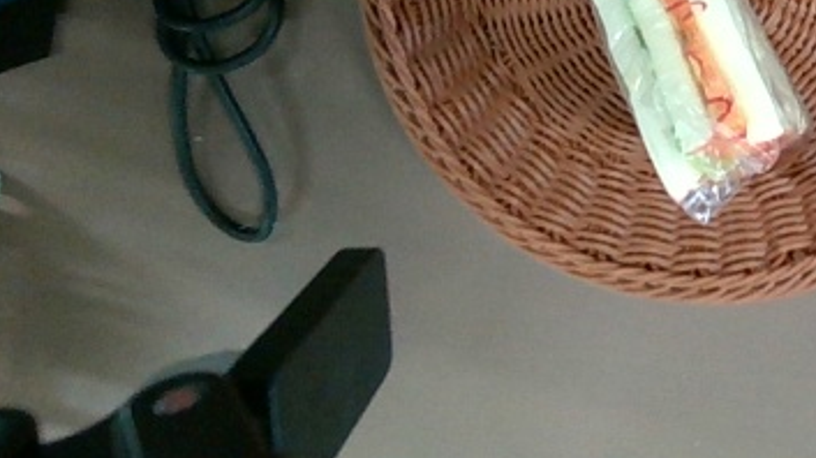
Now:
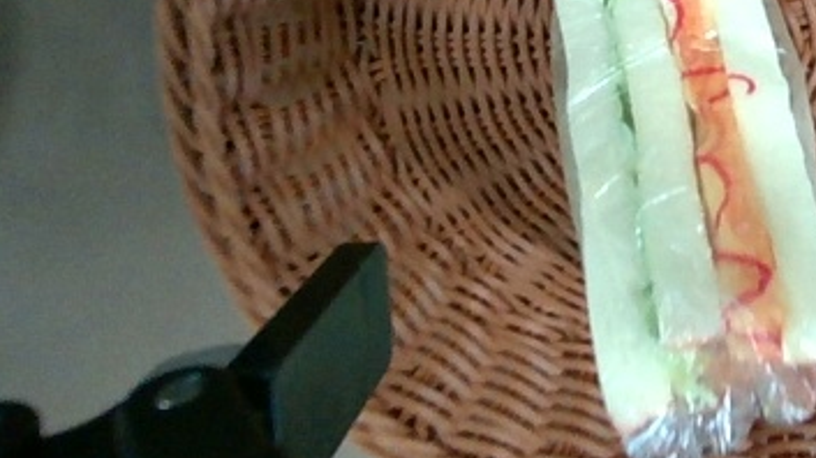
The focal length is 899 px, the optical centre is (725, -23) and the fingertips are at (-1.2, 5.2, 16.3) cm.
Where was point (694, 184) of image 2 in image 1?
[685, 68]
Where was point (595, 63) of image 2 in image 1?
[618, 18]
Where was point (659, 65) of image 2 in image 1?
[652, 9]
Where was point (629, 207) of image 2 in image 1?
[653, 90]
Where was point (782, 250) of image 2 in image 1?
[735, 89]
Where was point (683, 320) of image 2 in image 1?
[690, 137]
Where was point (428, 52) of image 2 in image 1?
[533, 39]
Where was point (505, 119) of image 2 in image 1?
[592, 65]
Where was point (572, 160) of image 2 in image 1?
[619, 75]
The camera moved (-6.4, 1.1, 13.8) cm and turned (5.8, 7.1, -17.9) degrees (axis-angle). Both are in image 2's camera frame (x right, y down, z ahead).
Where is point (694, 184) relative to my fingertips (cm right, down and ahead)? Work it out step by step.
Match in image 1: (685, 68)
Lens distortion: small
Corrected for the turn = (685, 68) rotated by (-5.8, -7.1, 17.9) degrees = (531, 127)
Parallax in x = 531 - 694 = -163 px
Pixels from centre = 531 - 725 = -194 px
Depth = (focal length * move right - pixels from centre * move ahead) / parallax = (899 * (-6.4) - (-194) * 13.8) / (-163) = (-5753.6 - (-2677.2)) / (-163) = -3076.4 / (-163) = 18.9 cm
Right of the camera = (x - centre x) * depth / focal length = (694 - 725) * 18.9 / 899 = -0.7 cm
Down from the camera = (y - centre y) * depth / focal length = (184 - (-23)) * 18.9 / 899 = 4.4 cm
Offset = (right, down, depth) - fingertips = (-0.7, 4.4, 18.9) - (-1.2, 5.2, 16.3) = (0.5, -0.8, 2.6) cm
Would the fingertips close on that exact spot? no
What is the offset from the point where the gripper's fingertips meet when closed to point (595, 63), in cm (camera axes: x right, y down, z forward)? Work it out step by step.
Match in image 1: (618, 18)
Lens distortion: small
Corrected for the turn = (618, 18) rotated by (-5.8, -7.1, 17.9) degrees = (481, 57)
Parallax in x = 481 - 595 = -114 px
Pixels from centre = 481 - 725 = -244 px
Depth = (focal length * move right - pixels from centre * move ahead) / parallax = (899 * (-6.4) - (-244) * 13.8) / (-114) = (-5753.6 - (-3367.2)) / (-114) = -2386.4 / (-114) = 20.9 cm
Right of the camera = (x - centre x) * depth / focal length = (595 - 725) * 20.9 / 899 = -3.0 cm
Down from the camera = (y - centre y) * depth / focal length = (63 - (-23)) * 20.9 / 899 = 2.0 cm
Offset = (right, down, depth) - fingertips = (-3.0, 2.0, 20.9) - (-1.2, 5.2, 16.3) = (-1.8, -3.2, 4.6) cm
Would the fingertips close on that exact spot? no
